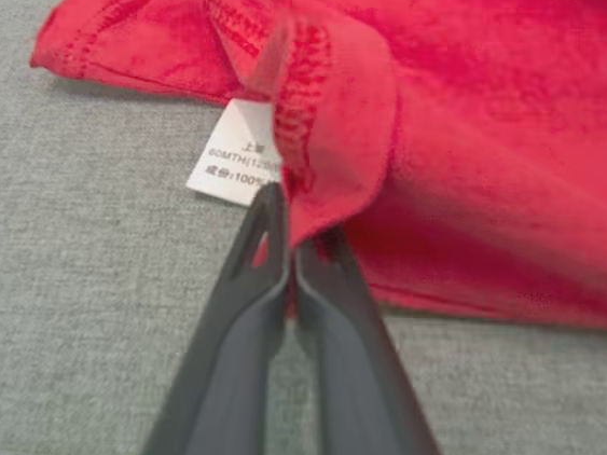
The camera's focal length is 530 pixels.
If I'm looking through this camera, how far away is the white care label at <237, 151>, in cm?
13.3 centimetres
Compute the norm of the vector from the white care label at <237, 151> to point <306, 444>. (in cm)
6.9 centimetres
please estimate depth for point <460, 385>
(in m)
0.108 metres
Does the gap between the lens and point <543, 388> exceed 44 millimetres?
yes
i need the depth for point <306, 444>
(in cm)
10.2 centimetres
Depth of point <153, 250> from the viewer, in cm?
12.4 centimetres
